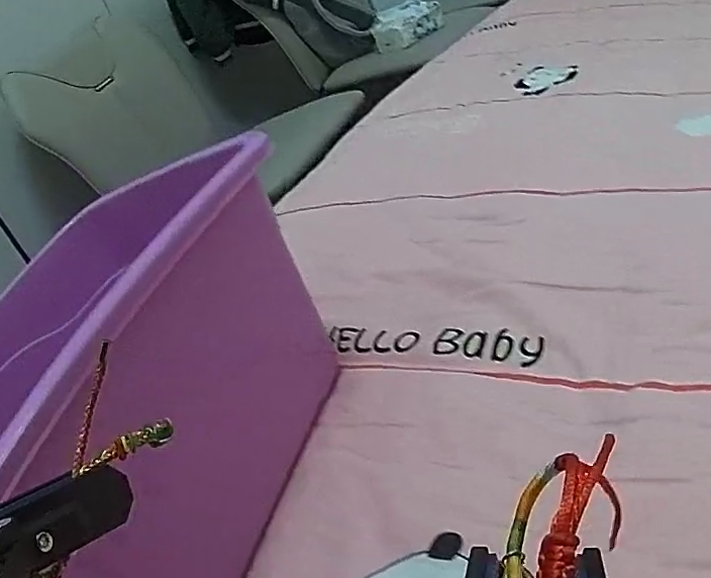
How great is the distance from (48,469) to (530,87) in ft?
2.527

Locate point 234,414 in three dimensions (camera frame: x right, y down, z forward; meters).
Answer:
(-0.073, 0.071, 0.361)

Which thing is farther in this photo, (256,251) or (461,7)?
(461,7)

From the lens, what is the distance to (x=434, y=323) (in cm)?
46.3

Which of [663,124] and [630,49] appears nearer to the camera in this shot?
[663,124]

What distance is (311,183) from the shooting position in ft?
2.711

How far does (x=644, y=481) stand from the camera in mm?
280

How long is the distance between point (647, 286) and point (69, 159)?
3.521 ft

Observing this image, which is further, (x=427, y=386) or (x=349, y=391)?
(x=349, y=391)

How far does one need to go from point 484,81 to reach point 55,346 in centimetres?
70.6

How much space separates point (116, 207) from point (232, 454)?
0.258 m

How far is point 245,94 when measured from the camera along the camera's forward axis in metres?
1.710

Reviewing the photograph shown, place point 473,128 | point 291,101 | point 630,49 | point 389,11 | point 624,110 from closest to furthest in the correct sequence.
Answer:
point 624,110 → point 473,128 → point 630,49 → point 389,11 → point 291,101

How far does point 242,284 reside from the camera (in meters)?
0.376

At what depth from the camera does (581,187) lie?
0.546 meters

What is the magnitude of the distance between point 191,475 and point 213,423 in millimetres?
33

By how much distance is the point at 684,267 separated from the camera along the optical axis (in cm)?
40.0

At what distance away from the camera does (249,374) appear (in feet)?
1.235

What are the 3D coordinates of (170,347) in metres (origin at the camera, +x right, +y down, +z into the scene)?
(-0.099, 0.026, 0.317)

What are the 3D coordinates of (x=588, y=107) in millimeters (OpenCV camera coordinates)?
(264, -230, 694)

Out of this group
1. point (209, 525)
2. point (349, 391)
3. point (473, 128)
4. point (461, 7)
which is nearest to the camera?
point (209, 525)

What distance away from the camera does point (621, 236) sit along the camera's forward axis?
45.9cm

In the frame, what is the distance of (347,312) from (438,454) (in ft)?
0.631
